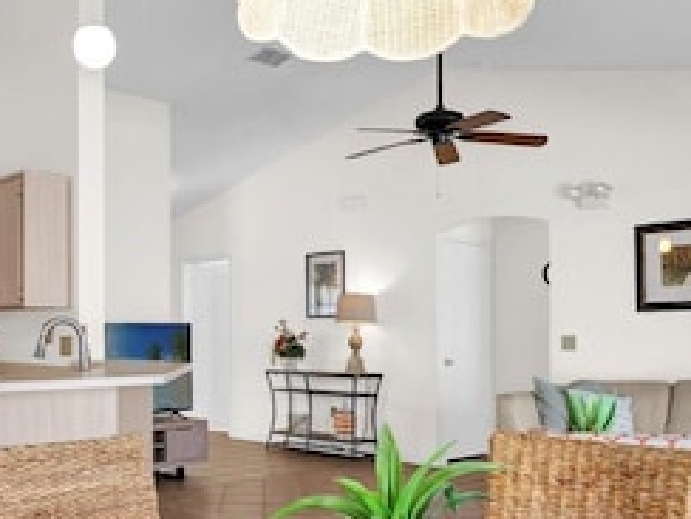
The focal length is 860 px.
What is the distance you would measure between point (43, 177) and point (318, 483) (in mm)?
3271

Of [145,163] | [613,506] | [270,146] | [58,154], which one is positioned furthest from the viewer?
[270,146]

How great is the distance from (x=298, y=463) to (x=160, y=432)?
1.66 metres

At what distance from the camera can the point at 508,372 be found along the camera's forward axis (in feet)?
26.5

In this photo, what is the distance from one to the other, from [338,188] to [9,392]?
214 inches

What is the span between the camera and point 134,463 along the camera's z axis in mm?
1890

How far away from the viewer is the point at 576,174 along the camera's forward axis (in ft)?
21.8

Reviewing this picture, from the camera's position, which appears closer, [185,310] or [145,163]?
[145,163]

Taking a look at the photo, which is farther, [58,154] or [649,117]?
[649,117]

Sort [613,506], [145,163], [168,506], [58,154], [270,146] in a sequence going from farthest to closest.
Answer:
[270,146]
[145,163]
[168,506]
[58,154]
[613,506]

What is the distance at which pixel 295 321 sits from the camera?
27.4 ft

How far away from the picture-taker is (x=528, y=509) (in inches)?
78.6

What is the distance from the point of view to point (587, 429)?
9.54 ft

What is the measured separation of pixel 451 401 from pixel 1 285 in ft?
14.2

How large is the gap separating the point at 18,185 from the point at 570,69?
4.06 m

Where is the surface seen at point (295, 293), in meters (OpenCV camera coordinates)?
(-0.52, 0.34, 8.38)

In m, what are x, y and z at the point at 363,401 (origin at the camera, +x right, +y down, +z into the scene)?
(0.12, 1.29, 7.83)

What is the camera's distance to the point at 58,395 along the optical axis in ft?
10.1

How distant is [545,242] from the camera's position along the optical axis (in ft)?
26.0

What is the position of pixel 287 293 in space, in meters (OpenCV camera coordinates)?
(-0.61, 0.35, 8.45)

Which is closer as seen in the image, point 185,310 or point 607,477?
point 607,477

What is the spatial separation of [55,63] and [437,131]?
2.07 meters

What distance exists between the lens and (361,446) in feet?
25.3
